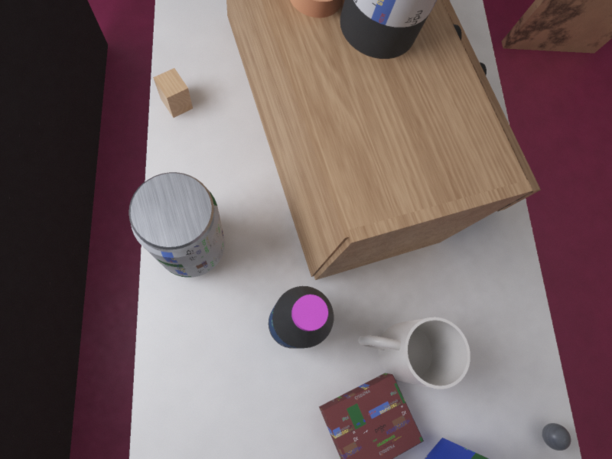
**Question:** what depth is the mug near (427, 352) at
(in centimetres) Roughly is fine.
**Answer:** 50

**Question:** which is deeper the bottle near (304, 317) or the block near (174, 92)
**Answer:** block

**Question:** Quick one: depth of the jar near (178, 223) (centimetres)? Roughly is fine.
**Answer:** 37

